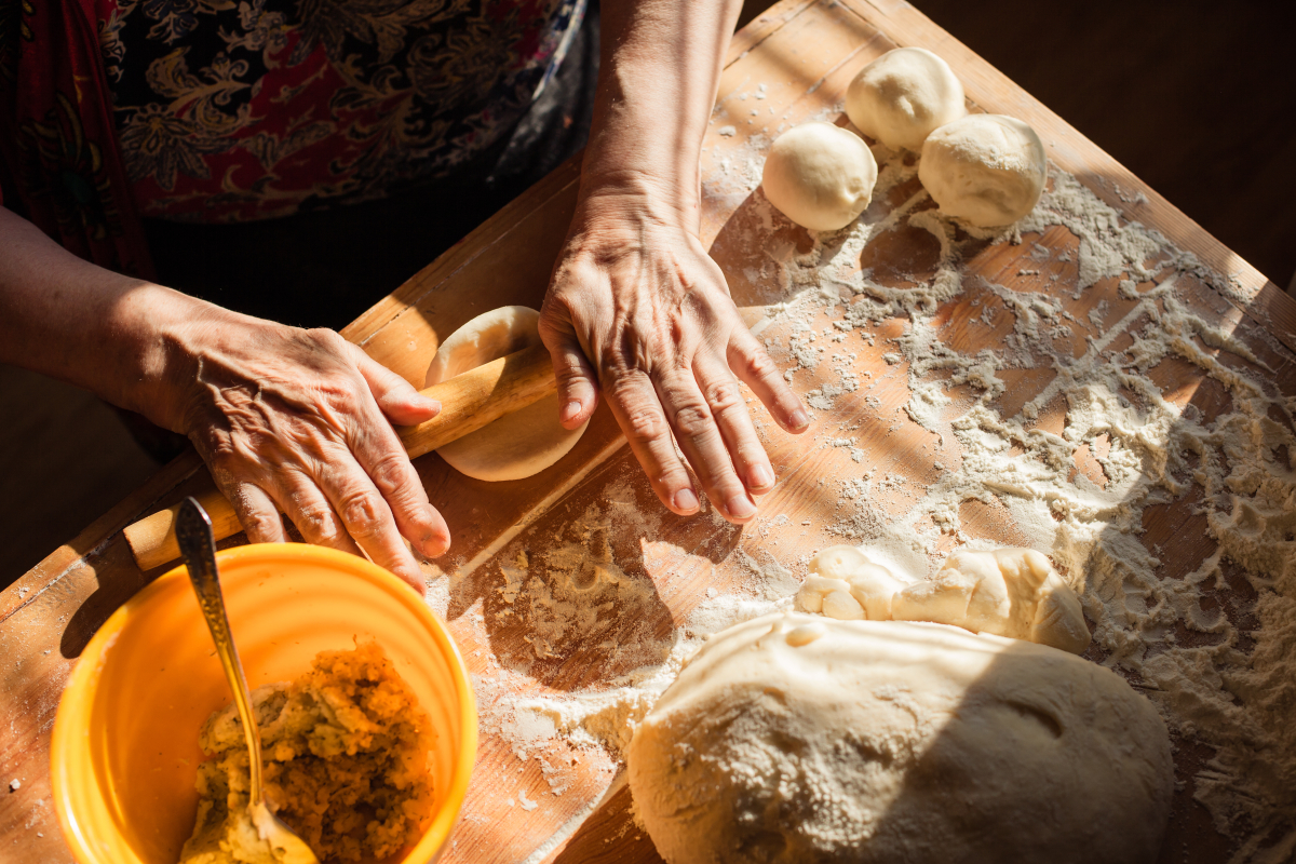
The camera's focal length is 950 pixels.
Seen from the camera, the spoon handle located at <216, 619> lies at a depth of 41 cm.
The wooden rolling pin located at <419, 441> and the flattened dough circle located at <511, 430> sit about 6 cm from each other.
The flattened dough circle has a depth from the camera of 57 cm.
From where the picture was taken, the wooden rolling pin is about 54 cm away.
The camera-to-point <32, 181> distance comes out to 60 cm.
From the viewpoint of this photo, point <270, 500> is 51 cm away.
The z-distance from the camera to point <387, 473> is 52 cm.
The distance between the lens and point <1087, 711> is 45 cm.
